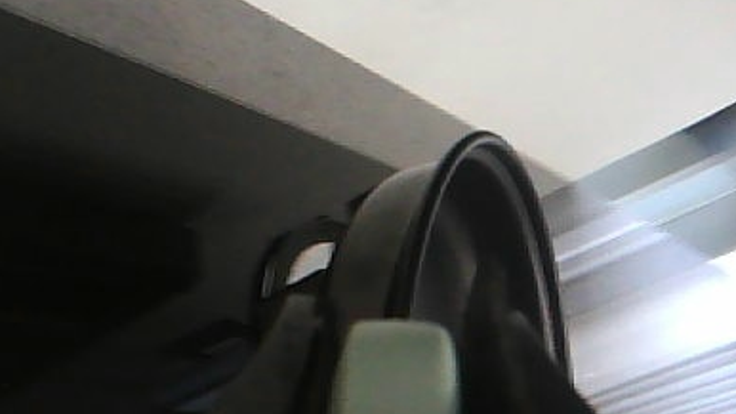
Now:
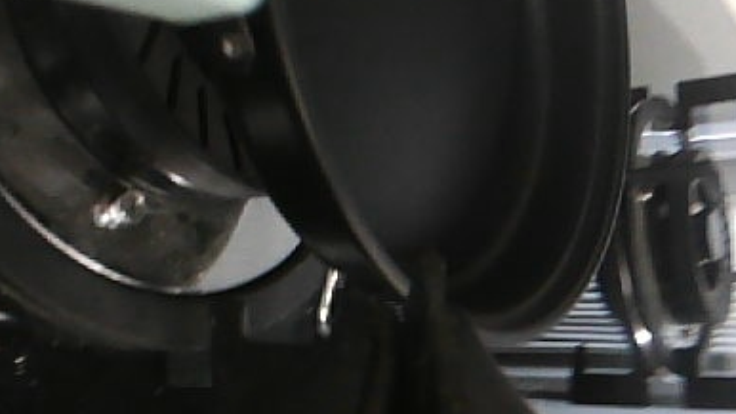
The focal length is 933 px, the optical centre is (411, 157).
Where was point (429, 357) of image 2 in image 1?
on the gripper
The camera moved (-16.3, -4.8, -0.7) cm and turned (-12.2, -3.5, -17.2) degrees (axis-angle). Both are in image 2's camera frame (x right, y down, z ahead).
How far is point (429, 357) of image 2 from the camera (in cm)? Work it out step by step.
In image 1: it moves with the camera, so can't triangulate
Depth ≈ 10.2 cm
